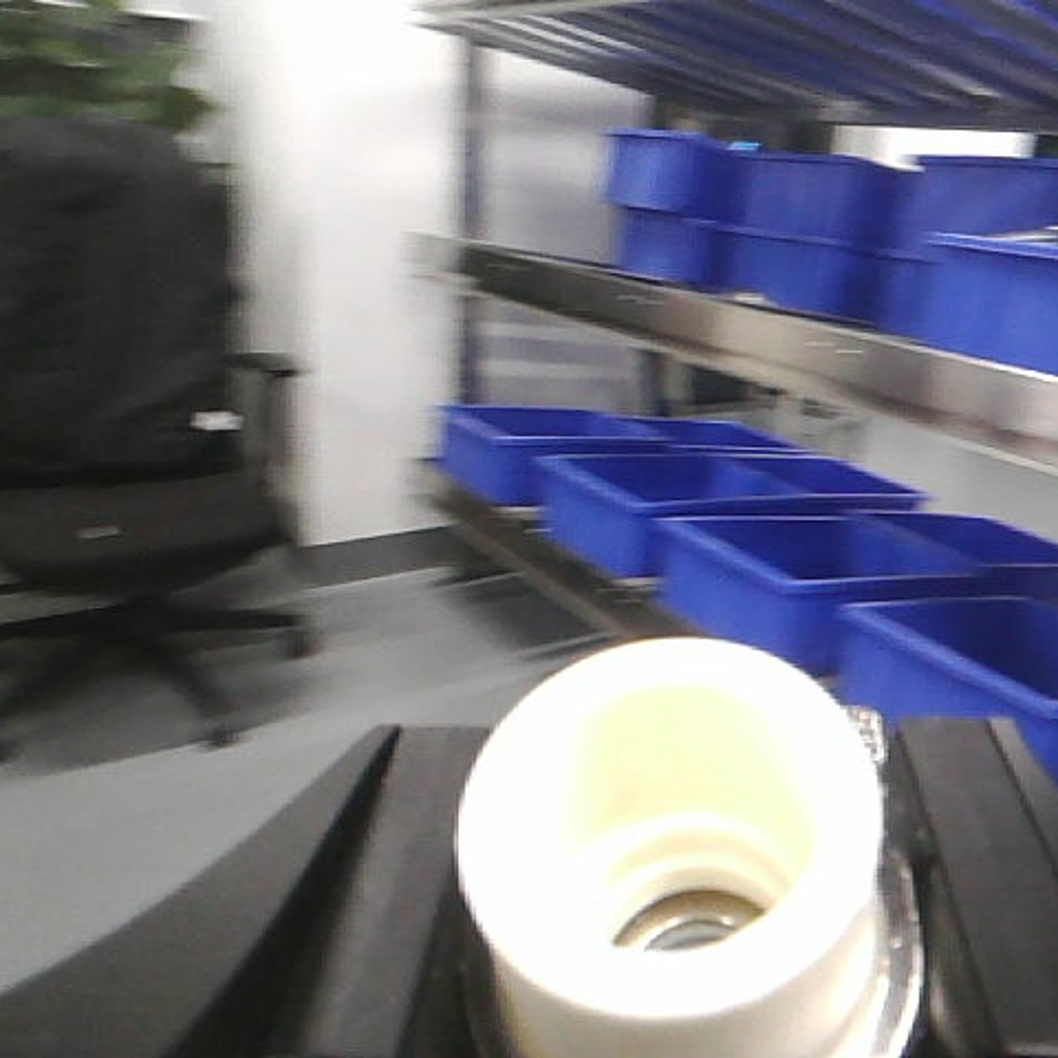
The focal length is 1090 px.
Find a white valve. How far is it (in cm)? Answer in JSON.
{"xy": [671, 825], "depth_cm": 10.2}
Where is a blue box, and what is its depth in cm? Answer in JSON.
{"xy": [1043, 666], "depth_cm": 153.3}
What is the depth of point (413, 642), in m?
3.051
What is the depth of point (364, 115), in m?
2.859
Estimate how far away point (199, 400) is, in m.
2.548
